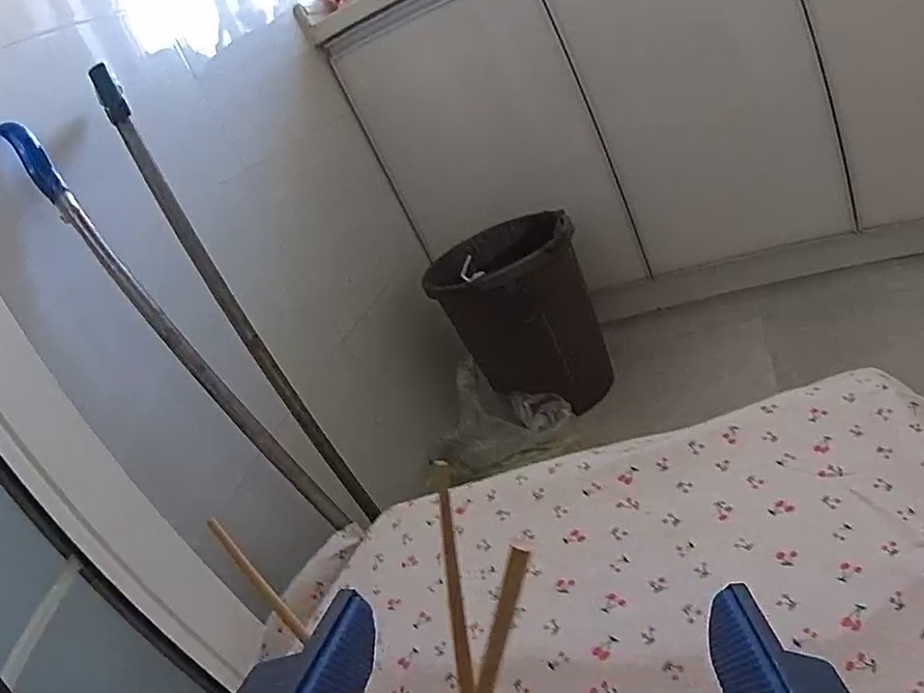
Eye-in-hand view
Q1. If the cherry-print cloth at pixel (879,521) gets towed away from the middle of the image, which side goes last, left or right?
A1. left

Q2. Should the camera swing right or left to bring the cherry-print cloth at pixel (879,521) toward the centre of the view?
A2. right

